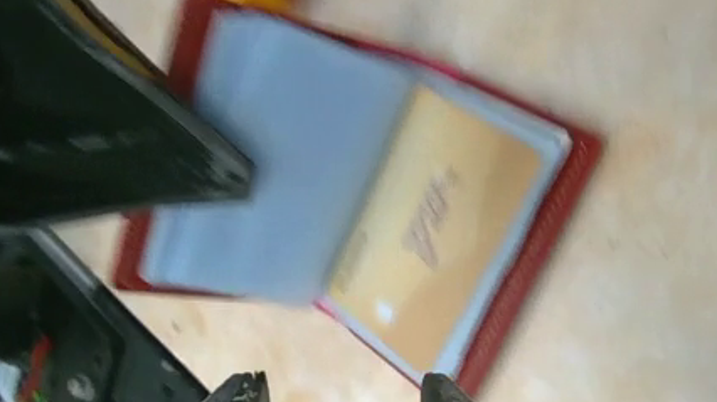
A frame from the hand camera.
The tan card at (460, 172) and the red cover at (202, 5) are 9 centimeters apart.
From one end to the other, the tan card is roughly 8 centimeters.
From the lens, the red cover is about 21 centimeters away.
